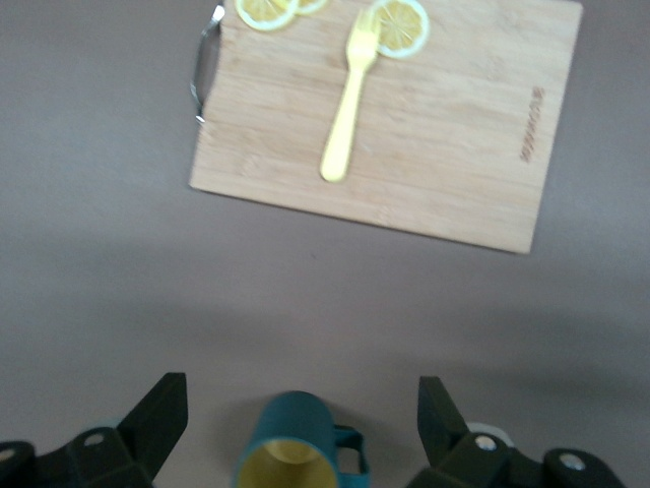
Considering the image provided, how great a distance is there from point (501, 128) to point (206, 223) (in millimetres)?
297

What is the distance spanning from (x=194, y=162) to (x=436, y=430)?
325 millimetres

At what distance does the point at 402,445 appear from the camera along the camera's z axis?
39.4 centimetres

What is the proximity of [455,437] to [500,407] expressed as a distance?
0.327 metres

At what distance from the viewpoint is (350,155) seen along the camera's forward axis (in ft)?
1.210

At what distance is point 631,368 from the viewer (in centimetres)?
39.0

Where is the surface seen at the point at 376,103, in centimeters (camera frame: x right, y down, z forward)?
(4.5, -13.6, 36.7)

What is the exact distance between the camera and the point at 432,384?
0.459 ft

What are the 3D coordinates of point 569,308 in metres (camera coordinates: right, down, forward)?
(0.240, 0.060, 0.388)

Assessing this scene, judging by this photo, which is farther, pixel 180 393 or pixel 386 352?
pixel 386 352

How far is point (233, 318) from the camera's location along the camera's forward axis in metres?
0.391

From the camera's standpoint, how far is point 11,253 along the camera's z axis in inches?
15.38

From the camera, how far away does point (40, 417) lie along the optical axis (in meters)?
0.396

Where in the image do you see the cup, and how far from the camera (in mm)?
(296,451), 388 mm

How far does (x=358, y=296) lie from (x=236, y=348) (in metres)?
0.132

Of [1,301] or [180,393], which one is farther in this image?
[1,301]

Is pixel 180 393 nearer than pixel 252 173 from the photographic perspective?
Yes

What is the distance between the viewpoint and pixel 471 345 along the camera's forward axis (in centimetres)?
39.1
